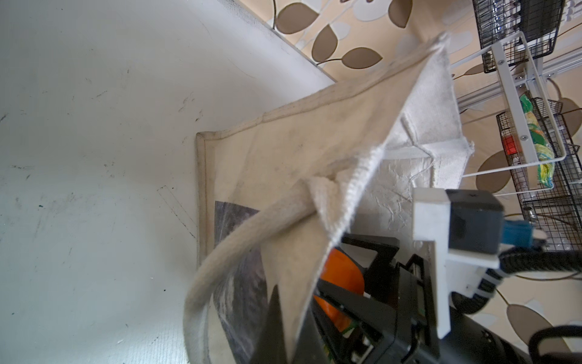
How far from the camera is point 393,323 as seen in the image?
0.423ft

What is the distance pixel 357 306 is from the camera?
139 millimetres

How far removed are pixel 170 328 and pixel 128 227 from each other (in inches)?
4.91

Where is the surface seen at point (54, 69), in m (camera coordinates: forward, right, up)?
(0.223, -0.261, 0.116)

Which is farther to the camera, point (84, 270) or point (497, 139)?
point (497, 139)

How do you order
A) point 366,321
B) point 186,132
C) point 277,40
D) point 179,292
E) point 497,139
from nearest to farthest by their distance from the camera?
point 366,321 < point 179,292 < point 186,132 < point 277,40 < point 497,139

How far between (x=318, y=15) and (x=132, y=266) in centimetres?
57.5

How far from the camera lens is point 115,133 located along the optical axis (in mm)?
247

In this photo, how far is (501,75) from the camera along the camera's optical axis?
33.0 centimetres

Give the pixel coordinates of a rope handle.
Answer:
(199, 302)

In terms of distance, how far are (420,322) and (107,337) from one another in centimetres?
29.4

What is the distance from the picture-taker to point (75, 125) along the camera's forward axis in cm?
22.5

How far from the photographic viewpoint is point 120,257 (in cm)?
22.9

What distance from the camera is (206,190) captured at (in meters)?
0.299

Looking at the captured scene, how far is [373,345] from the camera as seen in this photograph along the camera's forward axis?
12.7 centimetres

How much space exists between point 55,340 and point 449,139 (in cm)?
39.2

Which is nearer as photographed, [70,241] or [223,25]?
[70,241]

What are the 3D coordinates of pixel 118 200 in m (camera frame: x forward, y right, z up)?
(0.237, -0.202, -0.021)
